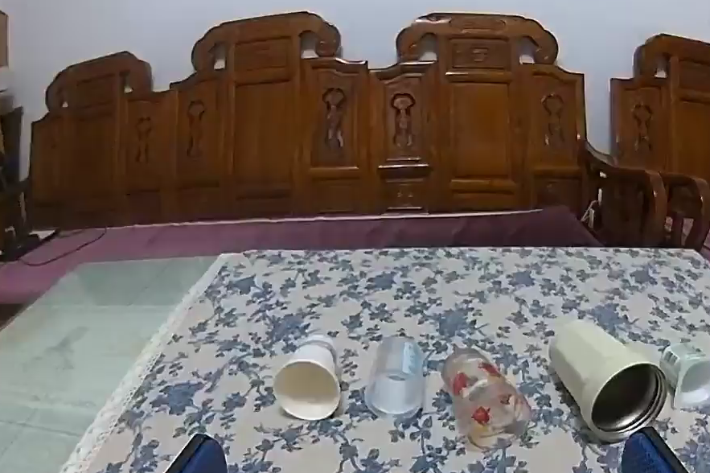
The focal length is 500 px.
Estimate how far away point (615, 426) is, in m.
0.478
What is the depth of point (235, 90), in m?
1.470
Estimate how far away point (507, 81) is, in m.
1.481
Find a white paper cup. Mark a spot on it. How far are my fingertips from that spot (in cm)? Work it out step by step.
Where the fingertips would meet: pixel (424, 425), depth ≈ 13.1 cm
White paper cup: pixel (307, 383), depth ≈ 49.7 cm
Ahead = object depth − fingertip depth = 49.7 − 13.1 = 36.6 cm
Right of the fingertips ≈ -12.2 cm
Down from the fingertips ≈ 5.5 cm
Distance = √(ahead² + right² + down²) = √(36.6² + (-12.2)² + 5.5²) = 39.0 cm
